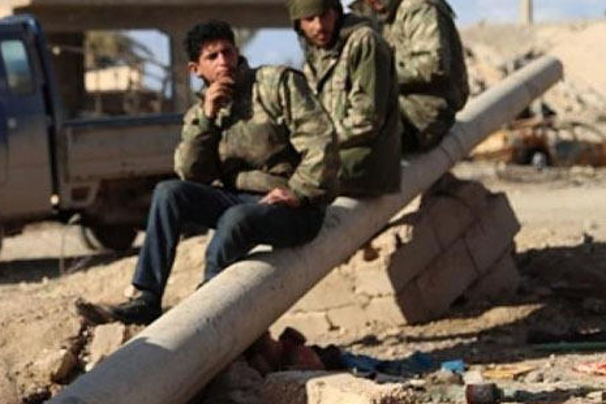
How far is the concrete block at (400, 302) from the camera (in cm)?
785.9
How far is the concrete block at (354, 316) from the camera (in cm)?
789.5
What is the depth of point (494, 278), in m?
8.453
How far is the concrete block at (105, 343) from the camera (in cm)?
626.6
